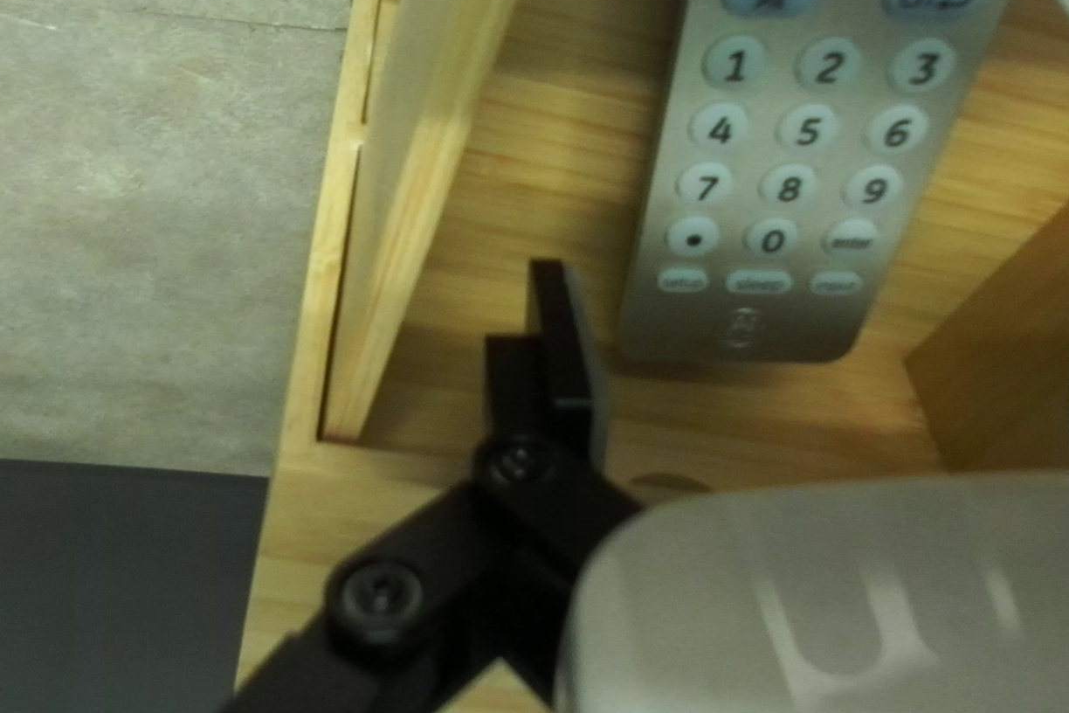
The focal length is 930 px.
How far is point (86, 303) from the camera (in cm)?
39.6
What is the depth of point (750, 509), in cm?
7.9
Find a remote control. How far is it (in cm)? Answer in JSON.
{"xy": [822, 36], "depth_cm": 14.3}
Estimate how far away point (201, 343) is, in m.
0.417
